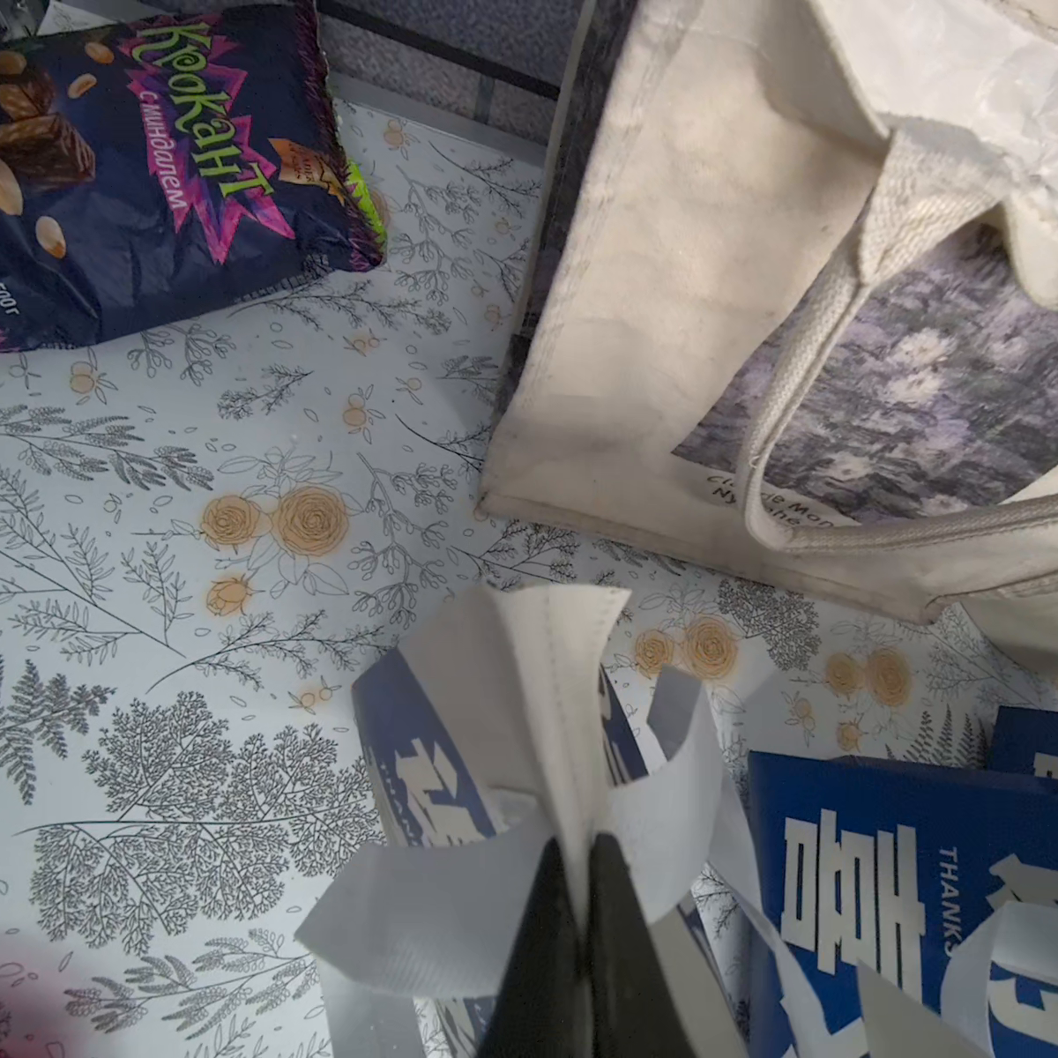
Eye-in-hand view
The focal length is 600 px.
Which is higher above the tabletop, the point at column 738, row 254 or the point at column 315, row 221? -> the point at column 738, row 254
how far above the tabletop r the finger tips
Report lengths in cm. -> around 25.5 cm
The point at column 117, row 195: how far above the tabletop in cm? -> around 5.8 cm
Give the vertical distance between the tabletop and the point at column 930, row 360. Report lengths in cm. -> around 19.0 cm
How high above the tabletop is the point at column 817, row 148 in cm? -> around 24.4 cm
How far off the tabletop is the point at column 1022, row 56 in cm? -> around 22.8 cm
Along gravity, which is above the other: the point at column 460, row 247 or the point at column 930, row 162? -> the point at column 930, row 162
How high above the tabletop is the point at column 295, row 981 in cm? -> around 0.0 cm
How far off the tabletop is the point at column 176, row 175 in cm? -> around 6.4 cm
